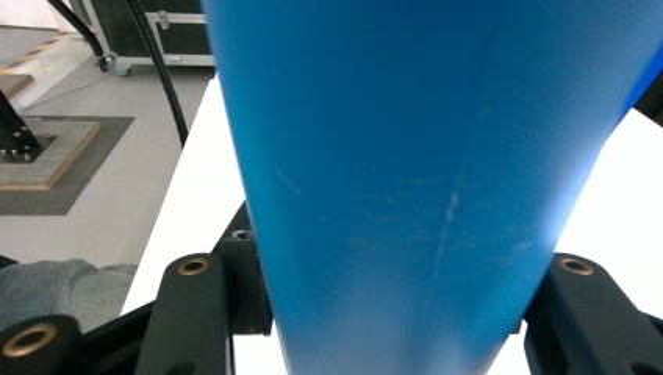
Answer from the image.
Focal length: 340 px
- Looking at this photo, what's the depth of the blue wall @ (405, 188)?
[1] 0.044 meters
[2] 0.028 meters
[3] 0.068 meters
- [1]
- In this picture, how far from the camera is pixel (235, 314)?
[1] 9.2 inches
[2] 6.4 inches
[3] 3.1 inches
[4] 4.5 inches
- [3]
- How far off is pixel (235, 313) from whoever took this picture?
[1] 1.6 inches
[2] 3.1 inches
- [2]
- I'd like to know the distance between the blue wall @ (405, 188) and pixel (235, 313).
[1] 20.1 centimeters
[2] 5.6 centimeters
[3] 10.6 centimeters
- [2]
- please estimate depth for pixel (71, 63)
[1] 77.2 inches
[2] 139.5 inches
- [1]
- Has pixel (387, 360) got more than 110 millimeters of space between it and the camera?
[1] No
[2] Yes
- [1]
